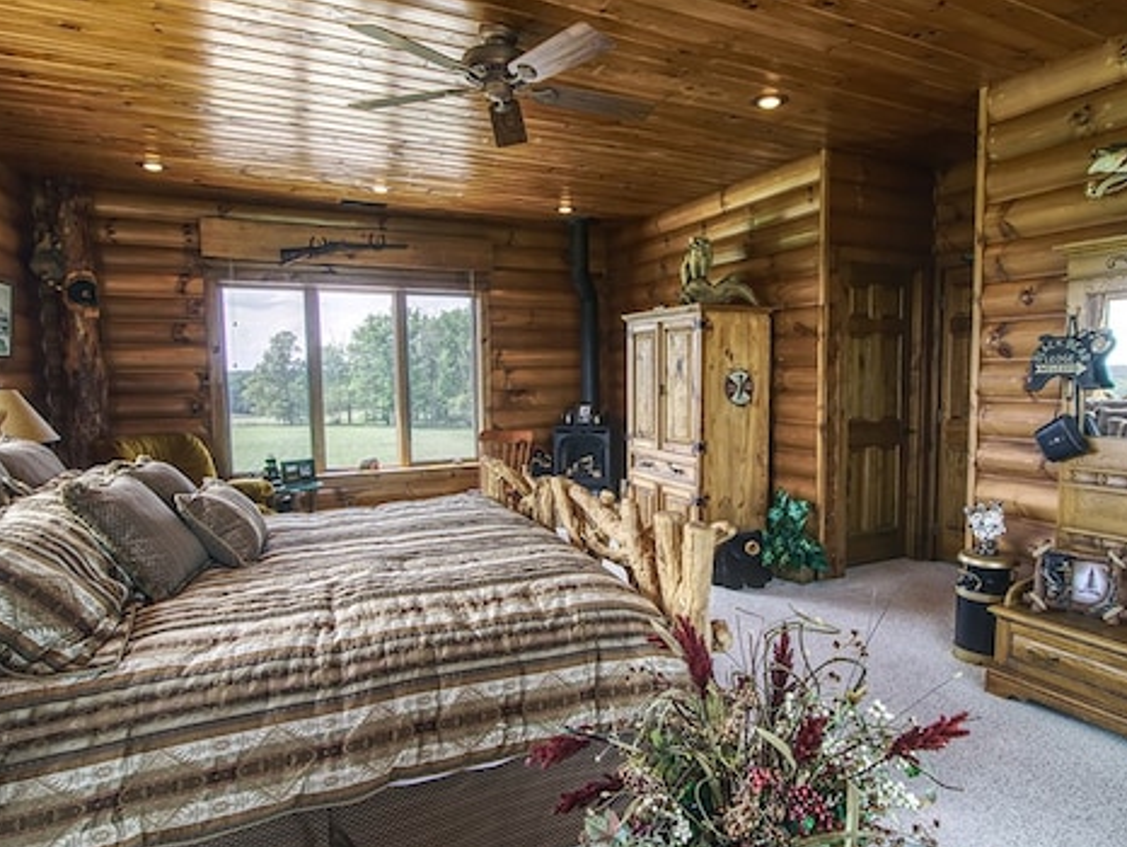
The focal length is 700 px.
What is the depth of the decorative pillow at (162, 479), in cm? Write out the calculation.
Opposite edges: (119, 460), (175, 505)
Physical span ≈ 28.4 cm
Span in pixels = √((175 - 119)² + (505 - 460)²) = 72 px
Depth = focal length × physical span / span in pixels = 700 × 28.4 / 72 = 276.1 cm
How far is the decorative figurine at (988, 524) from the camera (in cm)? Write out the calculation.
Opposite edges: (985, 500), (985, 556)
Physical span ≈ 27.3 cm
Span in pixels = 556 - 500 = 56 px
Depth = focal length × physical span / span in pixels = 700 × 27.3 / 56 = 341.2 cm
